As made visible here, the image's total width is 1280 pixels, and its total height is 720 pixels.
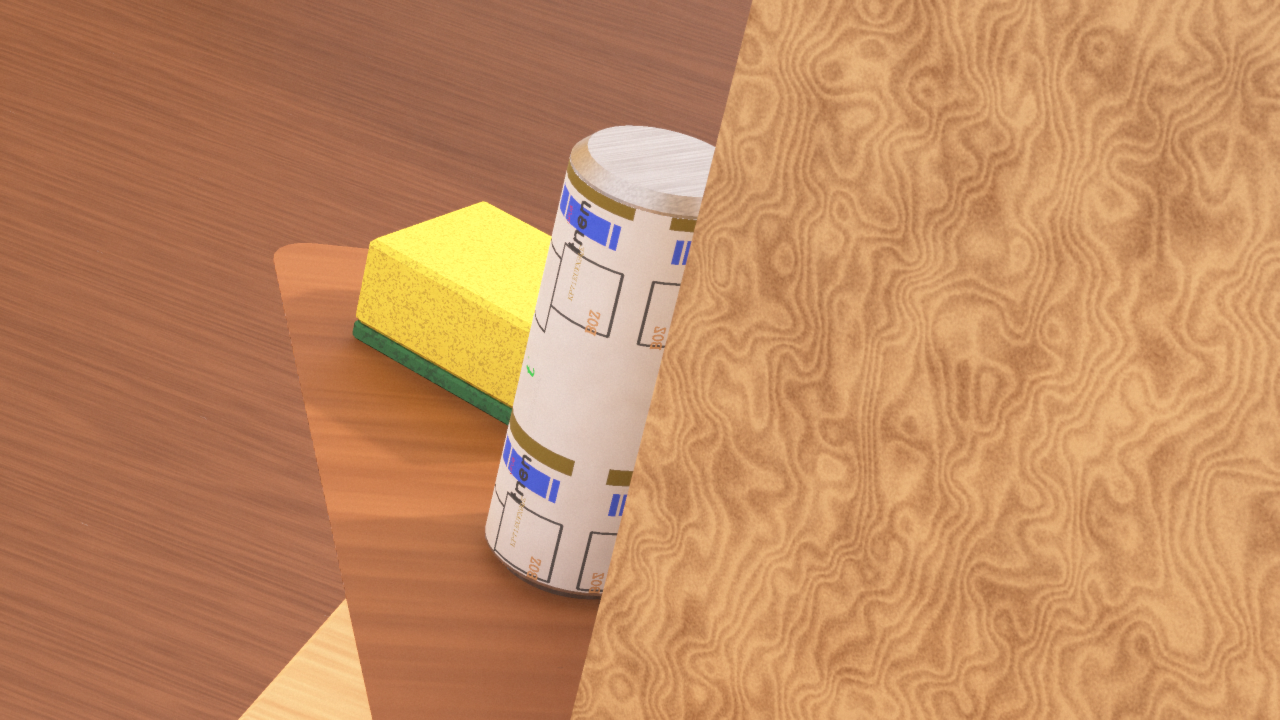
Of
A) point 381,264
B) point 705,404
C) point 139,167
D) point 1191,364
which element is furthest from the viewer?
point 139,167

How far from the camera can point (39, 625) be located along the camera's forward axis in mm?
2049

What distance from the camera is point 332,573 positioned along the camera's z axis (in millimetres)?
2193

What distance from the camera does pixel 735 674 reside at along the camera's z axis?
0.68 meters

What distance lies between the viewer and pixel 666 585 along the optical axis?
69.5 centimetres

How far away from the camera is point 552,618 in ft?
2.74

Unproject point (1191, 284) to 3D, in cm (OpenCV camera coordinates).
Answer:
(10.9, -1.5, 56.5)

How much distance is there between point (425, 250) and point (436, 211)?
186.7 centimetres

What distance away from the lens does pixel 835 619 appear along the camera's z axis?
65.4cm

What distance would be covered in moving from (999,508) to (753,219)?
9.1 centimetres

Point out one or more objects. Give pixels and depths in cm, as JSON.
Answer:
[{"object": "can", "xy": [595, 354], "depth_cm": 80.5}]

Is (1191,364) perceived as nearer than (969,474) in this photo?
Yes

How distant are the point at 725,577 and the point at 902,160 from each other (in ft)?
0.39

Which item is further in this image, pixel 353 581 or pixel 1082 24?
pixel 353 581

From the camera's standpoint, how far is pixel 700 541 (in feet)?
2.24

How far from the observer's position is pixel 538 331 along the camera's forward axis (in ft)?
2.69

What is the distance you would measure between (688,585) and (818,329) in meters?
0.08

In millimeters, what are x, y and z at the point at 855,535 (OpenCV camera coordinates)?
(49, 40, 645)
